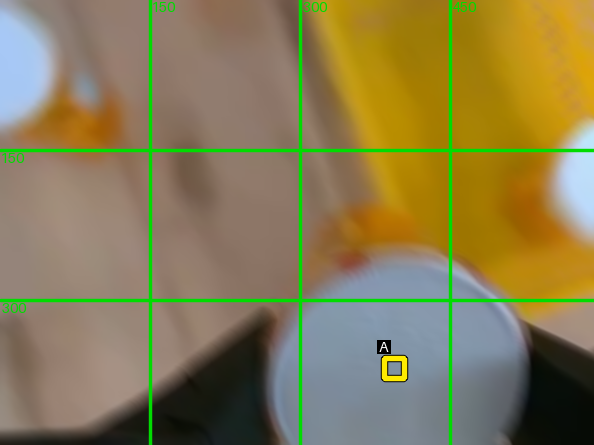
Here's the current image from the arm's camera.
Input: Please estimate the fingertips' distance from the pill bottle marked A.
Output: roughly 2.8 centimetres
